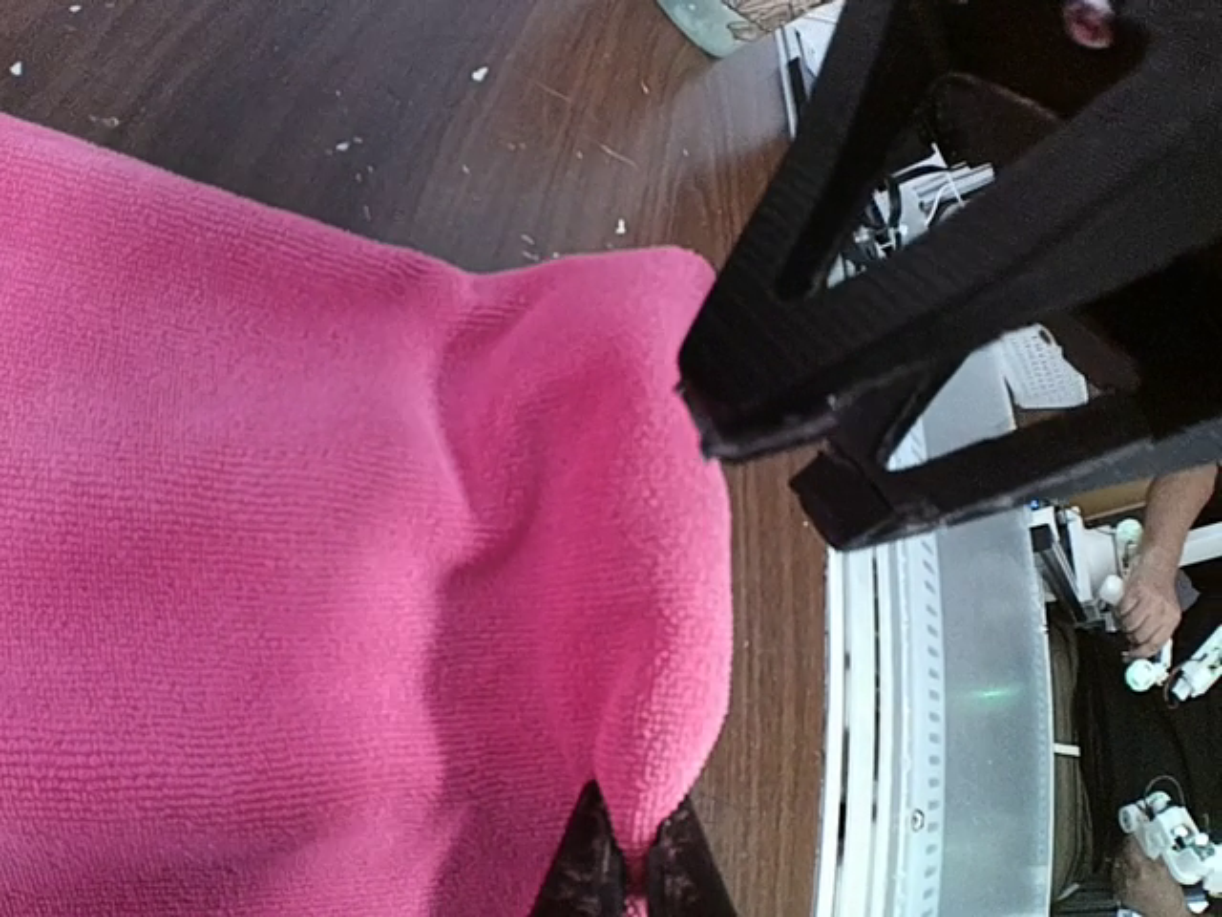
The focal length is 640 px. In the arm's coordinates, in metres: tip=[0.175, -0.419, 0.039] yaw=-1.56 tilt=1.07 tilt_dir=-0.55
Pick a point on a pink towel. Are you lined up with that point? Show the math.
Pink towel: pixel (367, 526)
Where the gripper would land if lowered straight down: (546, 799)
Offset right in the image ≈ -0.042 m
Offset up in the image ≈ 0.041 m
Image right, in the arm's axes = (cos(yaw), sin(yaw)) = (cos(-1.56), sin(-1.56)) = (0.011, -1.000)
Image up, in the arm's axes = (-sin(yaw), cos(yaw)) = (1.000, 0.011)
Move = offset right · image right + offset up · image up = -0.042 · (0.011, -1.000) + 0.041 · (1.000, 0.011) = (0.041, 0.042) m
Goal = tip + move = (0.175, -0.419) + (0.041, 0.042) = (0.216, -0.377) m
Length of the move = √(0.041² + 0.042²) = 0.059 m
Lined up (within 0.02 m)? 0.059 ≥ 0.02, so no
